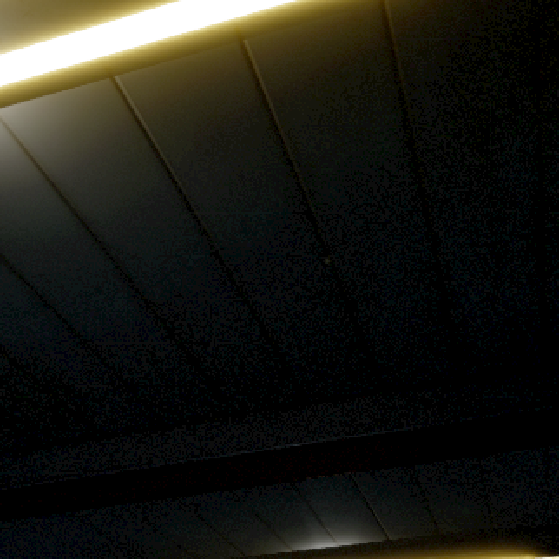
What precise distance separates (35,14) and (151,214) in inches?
24.1

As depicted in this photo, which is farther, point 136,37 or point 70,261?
point 70,261

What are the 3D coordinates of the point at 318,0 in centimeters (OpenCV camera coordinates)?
(9, -55, 112)

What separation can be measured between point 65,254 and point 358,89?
3.47 ft

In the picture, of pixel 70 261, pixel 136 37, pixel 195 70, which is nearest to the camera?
pixel 136 37

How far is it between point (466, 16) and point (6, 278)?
1600mm

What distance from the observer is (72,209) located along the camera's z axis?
1716mm

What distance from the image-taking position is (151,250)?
1.81 m

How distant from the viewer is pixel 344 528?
3.34 meters

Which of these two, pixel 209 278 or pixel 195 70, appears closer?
pixel 195 70

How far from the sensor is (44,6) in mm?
1190

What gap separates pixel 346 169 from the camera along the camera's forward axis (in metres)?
1.52

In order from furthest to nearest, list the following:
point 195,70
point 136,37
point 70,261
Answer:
point 70,261 → point 195,70 → point 136,37

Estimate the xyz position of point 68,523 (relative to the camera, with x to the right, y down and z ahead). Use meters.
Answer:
(-1.20, 1.43, 3.43)

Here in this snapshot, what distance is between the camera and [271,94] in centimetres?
139

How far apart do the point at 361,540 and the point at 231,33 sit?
3.17 metres

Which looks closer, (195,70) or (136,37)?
(136,37)

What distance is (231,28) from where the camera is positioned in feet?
4.24

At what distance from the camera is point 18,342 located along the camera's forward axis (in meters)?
2.20

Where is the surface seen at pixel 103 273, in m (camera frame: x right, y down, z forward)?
(-0.55, -0.02, 1.90)

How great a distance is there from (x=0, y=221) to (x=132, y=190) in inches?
16.9

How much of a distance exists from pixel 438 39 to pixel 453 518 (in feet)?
9.30

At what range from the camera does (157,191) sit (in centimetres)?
164
